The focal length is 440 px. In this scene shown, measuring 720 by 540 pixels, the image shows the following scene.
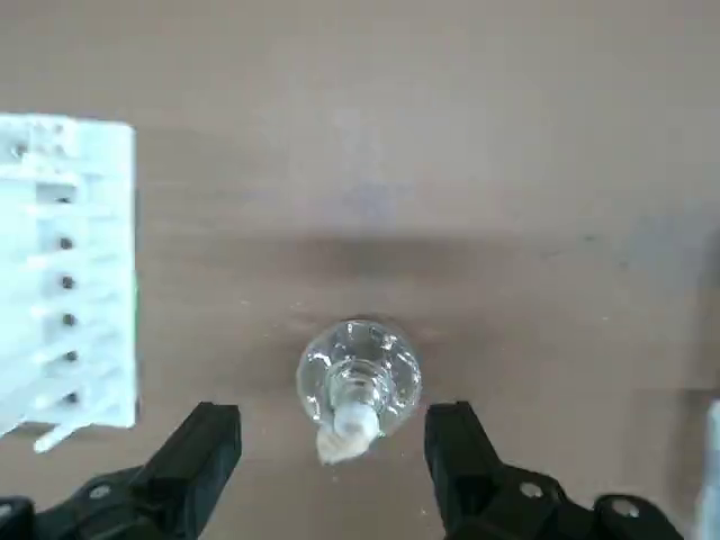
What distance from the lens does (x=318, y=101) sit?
11.17 inches

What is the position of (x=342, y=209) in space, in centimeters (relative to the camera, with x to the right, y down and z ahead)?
(-1.4, -4.4, 29.5)

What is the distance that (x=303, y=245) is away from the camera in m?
0.300

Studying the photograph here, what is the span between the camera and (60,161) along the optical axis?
0.289 metres

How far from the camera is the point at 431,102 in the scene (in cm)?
28.1

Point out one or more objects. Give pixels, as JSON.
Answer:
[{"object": "small glass burner", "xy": [360, 383]}]

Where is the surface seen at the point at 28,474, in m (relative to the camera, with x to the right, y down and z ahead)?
(-0.262, 0.156, 0.338)

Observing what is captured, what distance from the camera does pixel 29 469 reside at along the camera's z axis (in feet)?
1.107

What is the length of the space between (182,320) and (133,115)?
14.4 cm

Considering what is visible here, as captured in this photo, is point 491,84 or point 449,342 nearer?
point 491,84

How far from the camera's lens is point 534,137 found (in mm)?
283

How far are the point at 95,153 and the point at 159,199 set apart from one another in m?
0.051

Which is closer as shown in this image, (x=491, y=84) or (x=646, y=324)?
(x=491, y=84)

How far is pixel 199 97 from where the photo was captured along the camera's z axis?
286 millimetres

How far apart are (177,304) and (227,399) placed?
0.080 meters

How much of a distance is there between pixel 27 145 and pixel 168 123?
94mm

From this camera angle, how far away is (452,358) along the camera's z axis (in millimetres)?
311

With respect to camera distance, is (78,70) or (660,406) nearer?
(78,70)
